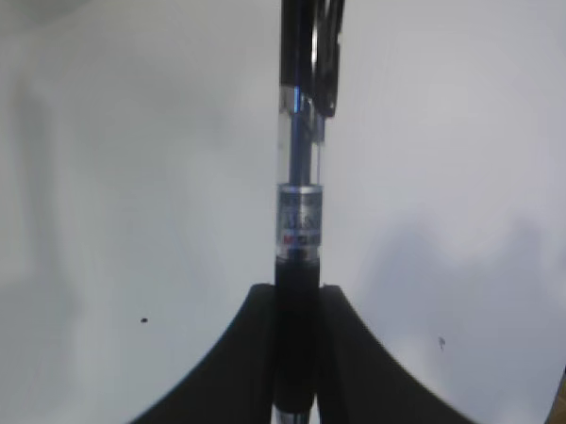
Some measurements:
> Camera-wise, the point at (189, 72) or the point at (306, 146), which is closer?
the point at (306, 146)
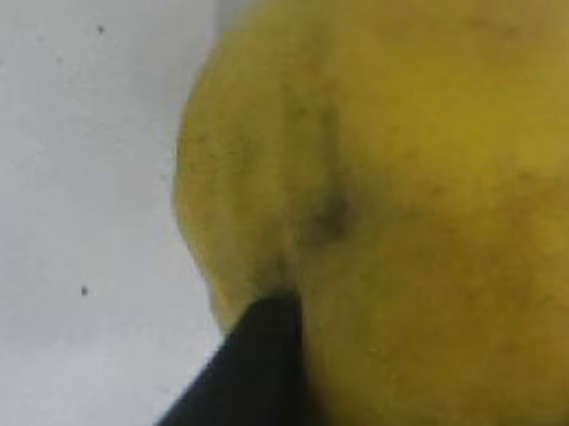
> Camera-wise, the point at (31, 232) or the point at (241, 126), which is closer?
the point at (241, 126)
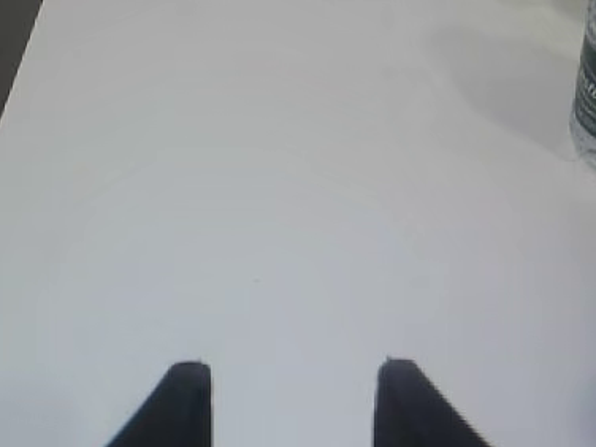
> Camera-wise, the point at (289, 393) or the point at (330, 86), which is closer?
the point at (289, 393)
